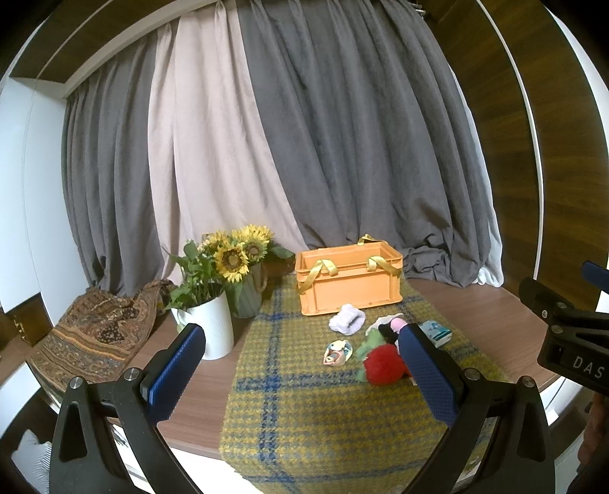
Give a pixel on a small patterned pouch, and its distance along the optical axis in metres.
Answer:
(335, 352), 0.429 metres

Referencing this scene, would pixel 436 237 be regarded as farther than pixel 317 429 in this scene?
Yes

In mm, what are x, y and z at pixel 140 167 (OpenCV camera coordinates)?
(-608, -343, 680)

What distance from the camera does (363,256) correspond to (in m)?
0.75

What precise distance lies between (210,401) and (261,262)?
42.0cm

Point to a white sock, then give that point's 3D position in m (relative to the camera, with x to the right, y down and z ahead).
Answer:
[347, 324], at (0.102, 0.148, 0.503)

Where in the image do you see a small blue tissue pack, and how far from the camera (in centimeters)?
(436, 331), 41.7 centimeters

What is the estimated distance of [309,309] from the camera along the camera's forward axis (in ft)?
2.06

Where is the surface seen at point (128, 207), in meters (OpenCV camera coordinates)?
(-0.665, -0.196, 0.701)

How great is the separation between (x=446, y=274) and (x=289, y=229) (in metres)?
0.58

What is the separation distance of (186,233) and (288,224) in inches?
14.58

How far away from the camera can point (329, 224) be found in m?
0.75

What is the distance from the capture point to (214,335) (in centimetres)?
47.7

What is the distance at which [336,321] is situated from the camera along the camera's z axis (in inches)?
20.51

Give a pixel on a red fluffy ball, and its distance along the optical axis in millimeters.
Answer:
[383, 369], 339 millimeters

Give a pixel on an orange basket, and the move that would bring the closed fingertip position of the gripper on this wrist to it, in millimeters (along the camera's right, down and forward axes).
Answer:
(348, 283), offset (123, 31, 473)

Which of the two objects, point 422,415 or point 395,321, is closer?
point 422,415

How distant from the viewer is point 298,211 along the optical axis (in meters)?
0.78

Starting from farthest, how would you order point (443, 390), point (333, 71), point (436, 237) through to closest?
point (436, 237)
point (333, 71)
point (443, 390)

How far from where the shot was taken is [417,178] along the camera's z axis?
2.074ft

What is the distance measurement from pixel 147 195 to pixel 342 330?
0.82 m

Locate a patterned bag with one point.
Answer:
[91,334]

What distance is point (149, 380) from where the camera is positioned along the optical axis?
0.200 feet
